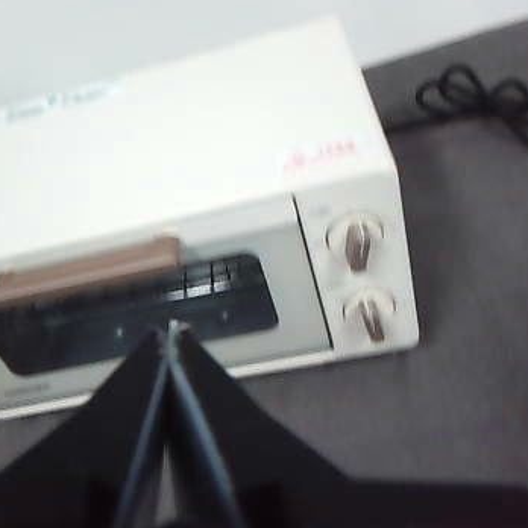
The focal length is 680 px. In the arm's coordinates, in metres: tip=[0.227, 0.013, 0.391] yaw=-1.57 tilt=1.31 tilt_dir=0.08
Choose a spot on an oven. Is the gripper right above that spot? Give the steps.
Oven: pixel (147, 228)
Where the gripper would land: below the picture
Offset right in the picture ~ -0.062 m
Offset up in the picture ~ 0.257 m
Picture right, in the arm's axes = (cos(yaw), sin(yaw)) = (cos(-1.57), sin(-1.57)) = (0.001, -1.000)
Picture up, in the arm's axes = (-sin(yaw), cos(yaw)) = (1.000, 0.001)
Move = offset right * picture right + offset up * picture up = -0.062 * (0.001, -1.000) + 0.257 * (1.000, 0.001) = (0.257, 0.062) m
Goal = tip + move = (0.227, 0.013) + (0.257, 0.062) = (0.484, 0.075) m
Length of the move = sqrt(0.257**2 + 0.062**2) = 0.264 m
Lined up (within 0.02 m)? 0.264 >= 0.02, so no
